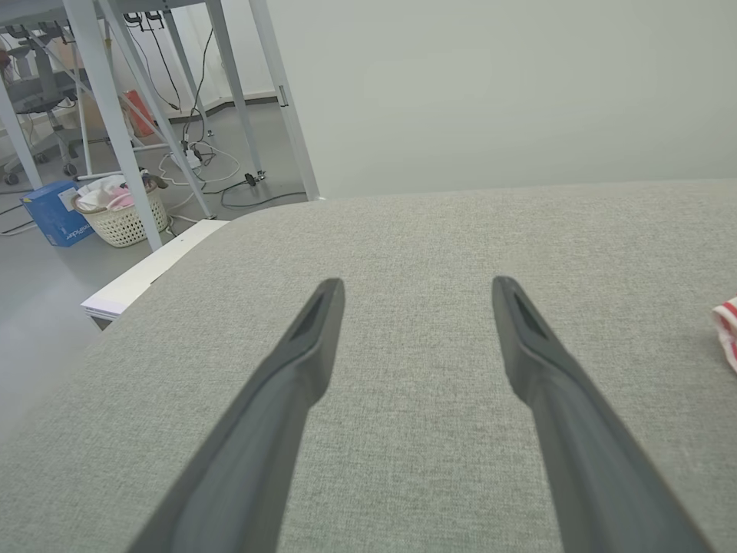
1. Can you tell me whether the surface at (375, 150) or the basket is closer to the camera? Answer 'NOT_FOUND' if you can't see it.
the surface at (375, 150)
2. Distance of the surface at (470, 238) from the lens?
approximately 33.1cm
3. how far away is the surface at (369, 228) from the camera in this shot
approximately 38.6cm
